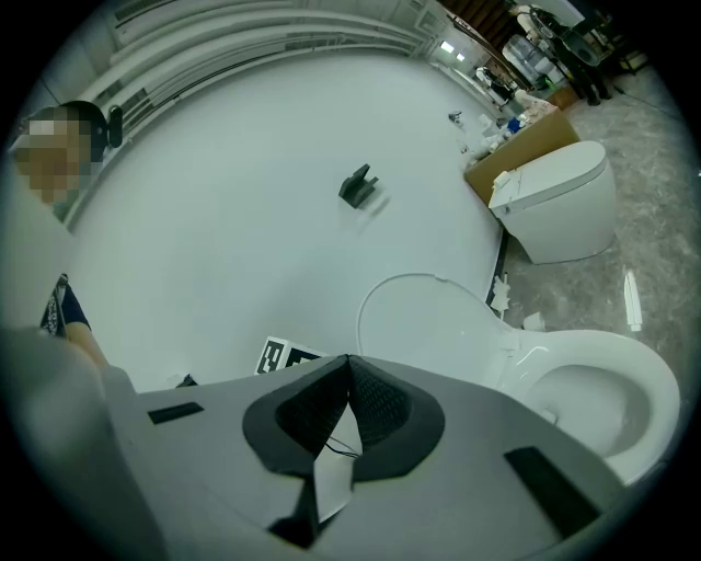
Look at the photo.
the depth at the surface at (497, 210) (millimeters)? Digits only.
664
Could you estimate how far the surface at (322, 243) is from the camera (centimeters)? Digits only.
63.1
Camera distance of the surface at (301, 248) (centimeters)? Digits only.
60.7
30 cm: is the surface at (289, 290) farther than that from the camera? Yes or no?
Yes.
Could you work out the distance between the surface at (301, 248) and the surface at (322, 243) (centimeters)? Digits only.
8.2
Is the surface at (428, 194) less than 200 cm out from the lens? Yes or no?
Yes.
